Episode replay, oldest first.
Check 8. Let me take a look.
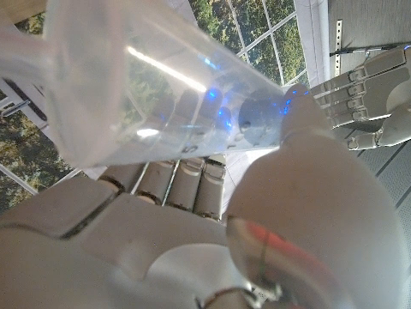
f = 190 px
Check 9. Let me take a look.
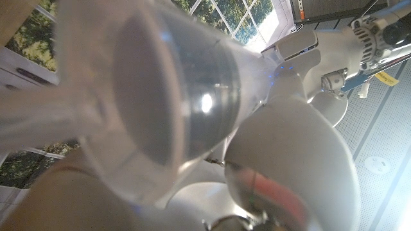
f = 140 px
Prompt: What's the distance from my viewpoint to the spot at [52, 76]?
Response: 39.0 centimetres.

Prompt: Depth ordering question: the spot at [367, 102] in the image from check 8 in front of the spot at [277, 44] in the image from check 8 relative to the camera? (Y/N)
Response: Y.

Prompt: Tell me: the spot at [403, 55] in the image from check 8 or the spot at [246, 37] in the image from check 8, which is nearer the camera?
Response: The spot at [403, 55] in the image from check 8.

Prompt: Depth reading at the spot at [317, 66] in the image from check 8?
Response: 82.8 centimetres.

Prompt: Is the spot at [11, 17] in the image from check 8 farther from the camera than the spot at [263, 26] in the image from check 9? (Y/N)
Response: N.

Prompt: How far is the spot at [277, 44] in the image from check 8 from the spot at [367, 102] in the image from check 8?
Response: 48.1 centimetres.

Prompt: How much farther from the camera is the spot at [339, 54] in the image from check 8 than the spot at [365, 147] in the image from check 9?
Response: 51.2 centimetres.

